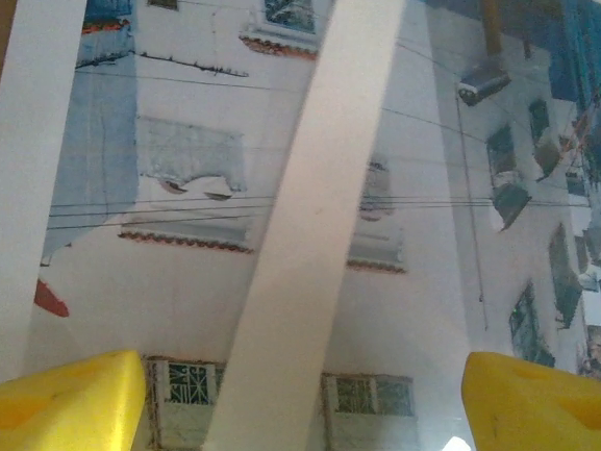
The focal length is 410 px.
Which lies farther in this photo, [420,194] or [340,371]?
[420,194]

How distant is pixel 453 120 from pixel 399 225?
4.7cm

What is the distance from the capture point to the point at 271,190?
119mm

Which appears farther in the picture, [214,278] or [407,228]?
[407,228]

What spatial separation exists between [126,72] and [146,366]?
80mm

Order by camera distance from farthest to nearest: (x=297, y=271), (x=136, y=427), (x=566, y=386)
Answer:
(x=297, y=271), (x=136, y=427), (x=566, y=386)

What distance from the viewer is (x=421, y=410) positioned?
0.382 feet

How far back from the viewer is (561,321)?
0.451 ft

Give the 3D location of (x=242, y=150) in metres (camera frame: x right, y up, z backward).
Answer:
(-0.017, 0.022, -0.119)

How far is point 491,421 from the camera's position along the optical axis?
8.3 centimetres

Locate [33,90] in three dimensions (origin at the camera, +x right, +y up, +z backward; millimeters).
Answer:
(-70, 36, -107)

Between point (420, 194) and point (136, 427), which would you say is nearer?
point (136, 427)

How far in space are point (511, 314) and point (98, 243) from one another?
0.12 m

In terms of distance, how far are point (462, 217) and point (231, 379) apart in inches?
3.48

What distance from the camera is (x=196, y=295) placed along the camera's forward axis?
10.6 centimetres

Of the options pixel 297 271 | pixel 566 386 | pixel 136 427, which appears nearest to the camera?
pixel 566 386

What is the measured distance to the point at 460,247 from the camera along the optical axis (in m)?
0.13

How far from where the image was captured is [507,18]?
6.53 inches

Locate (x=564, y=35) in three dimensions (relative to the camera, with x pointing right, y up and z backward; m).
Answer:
(0.112, 0.080, -0.173)

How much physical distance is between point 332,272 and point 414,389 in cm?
4.0

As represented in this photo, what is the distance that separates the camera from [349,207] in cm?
12.5

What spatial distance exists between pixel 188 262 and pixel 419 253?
6.9 centimetres

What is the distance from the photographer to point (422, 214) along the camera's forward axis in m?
0.13
